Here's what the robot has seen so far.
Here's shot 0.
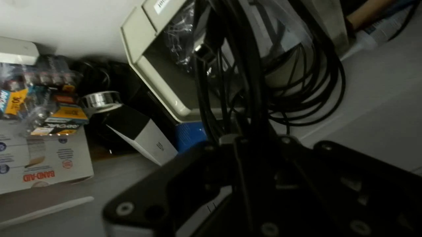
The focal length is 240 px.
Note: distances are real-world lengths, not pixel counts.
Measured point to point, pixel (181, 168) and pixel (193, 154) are 12 millimetres apart.
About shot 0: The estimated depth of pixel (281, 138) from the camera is 131 millimetres.
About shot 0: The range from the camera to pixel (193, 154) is 112 millimetres.
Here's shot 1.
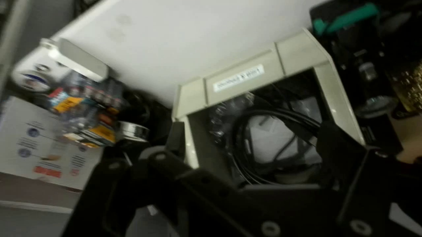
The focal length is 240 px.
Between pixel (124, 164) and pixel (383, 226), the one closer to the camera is pixel (383, 226).
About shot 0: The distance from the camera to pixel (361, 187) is 107 millimetres.
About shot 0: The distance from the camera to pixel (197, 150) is 114 millimetres.
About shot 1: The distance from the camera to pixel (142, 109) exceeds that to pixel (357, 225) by 334 millimetres.
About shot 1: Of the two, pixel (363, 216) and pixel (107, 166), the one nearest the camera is pixel (363, 216).
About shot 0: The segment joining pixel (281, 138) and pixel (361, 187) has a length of 42 millimetres.
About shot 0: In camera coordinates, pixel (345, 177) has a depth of 111 millimetres.
